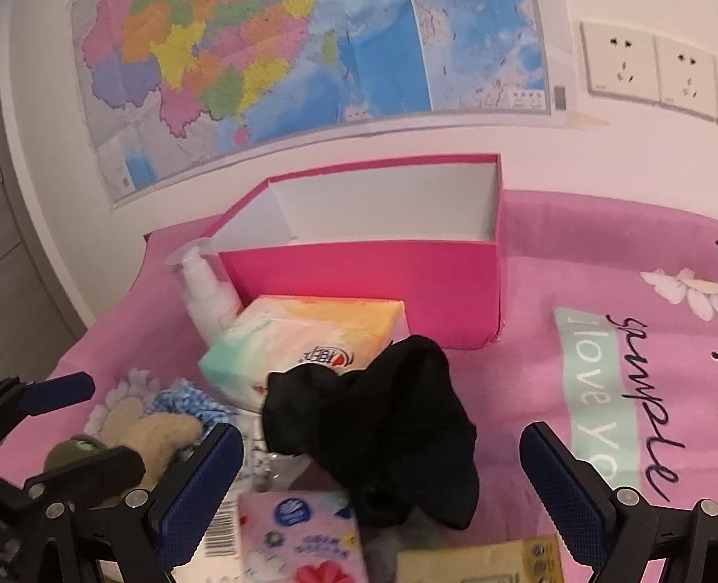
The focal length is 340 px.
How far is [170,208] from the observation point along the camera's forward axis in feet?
1.943

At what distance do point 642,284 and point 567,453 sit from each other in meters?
0.287

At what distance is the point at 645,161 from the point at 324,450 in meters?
0.413

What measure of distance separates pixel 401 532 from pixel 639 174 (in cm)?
40.9

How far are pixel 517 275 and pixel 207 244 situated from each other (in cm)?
27.5

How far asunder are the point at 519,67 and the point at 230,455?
0.396m

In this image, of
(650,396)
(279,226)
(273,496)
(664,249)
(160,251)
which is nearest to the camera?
(273,496)

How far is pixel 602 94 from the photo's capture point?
0.803 feet

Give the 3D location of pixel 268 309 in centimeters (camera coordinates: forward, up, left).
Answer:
(24.7, -1.2, 6.7)

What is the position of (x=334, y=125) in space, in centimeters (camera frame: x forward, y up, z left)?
(39.3, 20.8, 3.3)

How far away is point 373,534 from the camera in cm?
13.6

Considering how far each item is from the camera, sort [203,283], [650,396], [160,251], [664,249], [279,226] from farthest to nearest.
[160,251], [279,226], [664,249], [203,283], [650,396]

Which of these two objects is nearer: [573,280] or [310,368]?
[310,368]

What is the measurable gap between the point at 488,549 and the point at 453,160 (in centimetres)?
32.7

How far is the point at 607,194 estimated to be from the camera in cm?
30.1

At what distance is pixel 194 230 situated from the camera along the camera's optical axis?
55.7 centimetres

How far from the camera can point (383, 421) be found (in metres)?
0.115

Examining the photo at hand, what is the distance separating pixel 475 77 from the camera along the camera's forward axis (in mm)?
299

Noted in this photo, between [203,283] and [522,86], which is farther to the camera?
[522,86]

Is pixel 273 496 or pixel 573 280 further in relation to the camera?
pixel 573 280

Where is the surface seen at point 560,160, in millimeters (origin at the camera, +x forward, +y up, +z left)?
(309, 152, -217)

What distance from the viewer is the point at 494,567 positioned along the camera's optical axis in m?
0.096

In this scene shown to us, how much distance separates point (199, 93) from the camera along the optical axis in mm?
422
